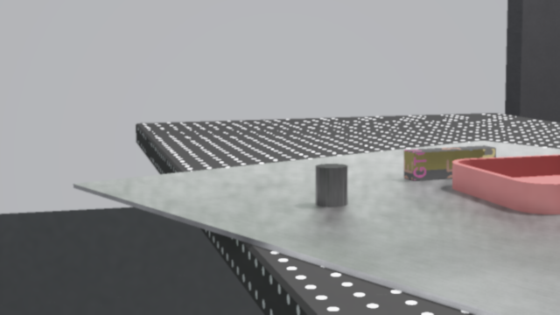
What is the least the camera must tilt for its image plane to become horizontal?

Approx. 83°.

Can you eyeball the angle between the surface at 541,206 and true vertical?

Approx. 0°.

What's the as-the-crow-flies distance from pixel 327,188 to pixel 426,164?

Approx. 12 centimetres.

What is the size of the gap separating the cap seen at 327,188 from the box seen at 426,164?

Approx. 10 centimetres.

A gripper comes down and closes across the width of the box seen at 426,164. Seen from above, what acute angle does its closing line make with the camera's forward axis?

Approx. 20°.

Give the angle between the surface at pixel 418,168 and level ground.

Approx. 90°.

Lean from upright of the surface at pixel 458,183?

Approx. 0°.

